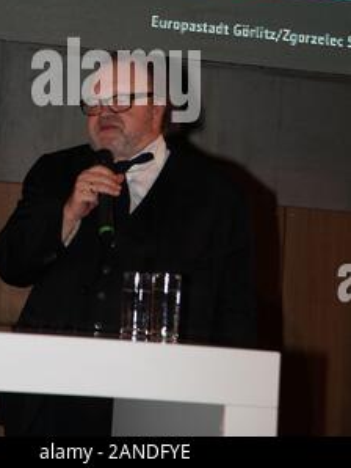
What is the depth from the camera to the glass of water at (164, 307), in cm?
492.6
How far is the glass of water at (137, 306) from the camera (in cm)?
495.5
